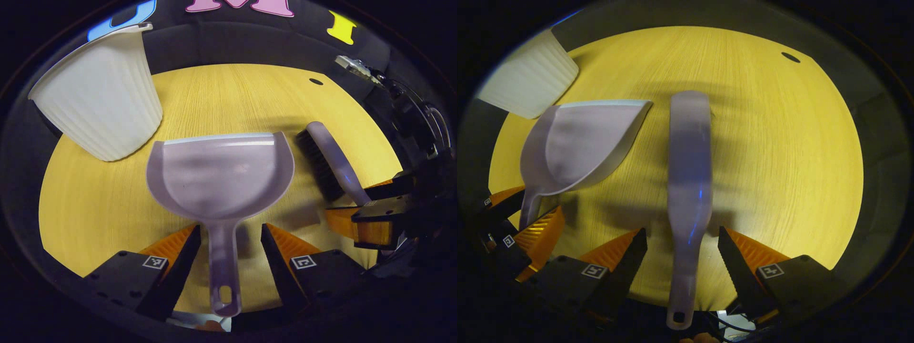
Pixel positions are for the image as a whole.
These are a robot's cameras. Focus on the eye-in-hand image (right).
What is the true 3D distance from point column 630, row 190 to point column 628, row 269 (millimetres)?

approximately 101 millimetres

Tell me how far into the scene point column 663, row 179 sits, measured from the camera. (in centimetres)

approximately 16.3 centimetres

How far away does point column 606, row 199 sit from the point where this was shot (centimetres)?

approximately 16.3 centimetres

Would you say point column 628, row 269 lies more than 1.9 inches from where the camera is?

yes

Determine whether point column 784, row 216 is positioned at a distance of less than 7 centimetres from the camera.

no

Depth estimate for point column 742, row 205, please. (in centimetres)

approximately 15.6 centimetres

